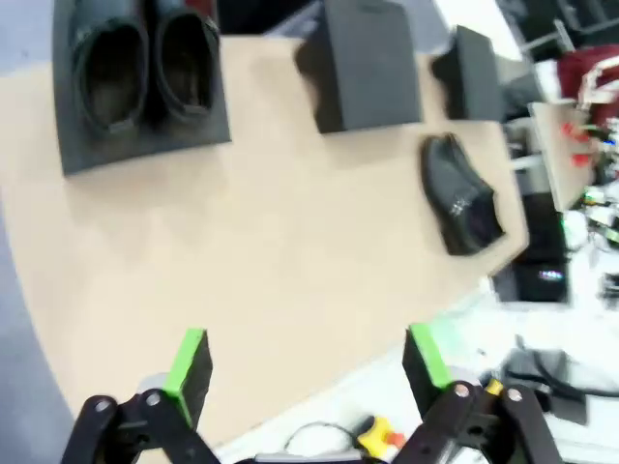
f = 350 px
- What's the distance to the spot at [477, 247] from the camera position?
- 0.669 meters
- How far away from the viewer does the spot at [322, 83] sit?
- 0.526 meters
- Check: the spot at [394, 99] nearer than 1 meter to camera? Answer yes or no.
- Yes
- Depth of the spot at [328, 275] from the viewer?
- 0.557 meters
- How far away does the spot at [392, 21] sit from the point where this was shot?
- 0.541 meters
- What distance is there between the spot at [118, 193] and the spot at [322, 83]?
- 0.350 meters
